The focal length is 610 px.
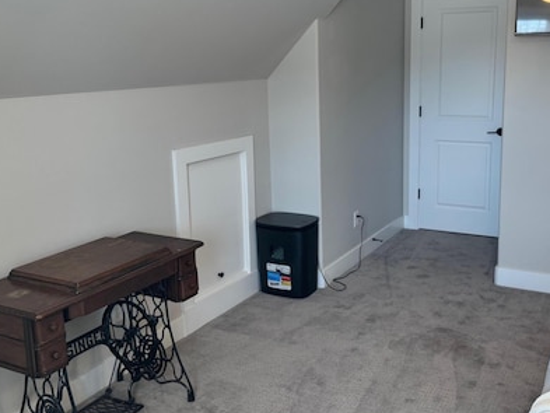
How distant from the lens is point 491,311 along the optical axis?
3.57 m

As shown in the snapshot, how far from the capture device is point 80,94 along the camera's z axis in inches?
108

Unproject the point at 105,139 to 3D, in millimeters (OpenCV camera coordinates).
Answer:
(-766, -309, 2878)

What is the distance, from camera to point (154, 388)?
2.93m

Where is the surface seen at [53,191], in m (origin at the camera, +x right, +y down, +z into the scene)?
(-0.92, -0.07, 2.67)

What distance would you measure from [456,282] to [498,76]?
1.74m

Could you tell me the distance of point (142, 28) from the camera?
8.64 feet

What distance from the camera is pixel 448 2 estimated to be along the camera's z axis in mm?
4705

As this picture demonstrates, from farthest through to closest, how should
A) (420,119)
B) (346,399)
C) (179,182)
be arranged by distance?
1. (420,119)
2. (179,182)
3. (346,399)

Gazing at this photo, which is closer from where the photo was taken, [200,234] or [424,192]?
[200,234]

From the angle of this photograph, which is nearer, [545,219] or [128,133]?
[128,133]

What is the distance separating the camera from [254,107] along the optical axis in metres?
3.86

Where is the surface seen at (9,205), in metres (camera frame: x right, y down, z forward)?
(-1.03, -0.01, 2.50)

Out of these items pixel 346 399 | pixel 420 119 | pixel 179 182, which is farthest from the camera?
pixel 420 119

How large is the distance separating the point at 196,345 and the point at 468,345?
1437mm

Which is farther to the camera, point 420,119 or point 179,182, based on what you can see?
point 420,119

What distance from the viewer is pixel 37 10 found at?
7.11 feet

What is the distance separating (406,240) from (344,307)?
57.6 inches

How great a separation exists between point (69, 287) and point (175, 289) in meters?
0.60

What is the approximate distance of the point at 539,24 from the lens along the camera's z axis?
337 centimetres

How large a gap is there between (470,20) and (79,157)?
10.8 feet

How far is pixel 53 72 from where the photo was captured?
2490 millimetres

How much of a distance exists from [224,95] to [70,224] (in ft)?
4.11
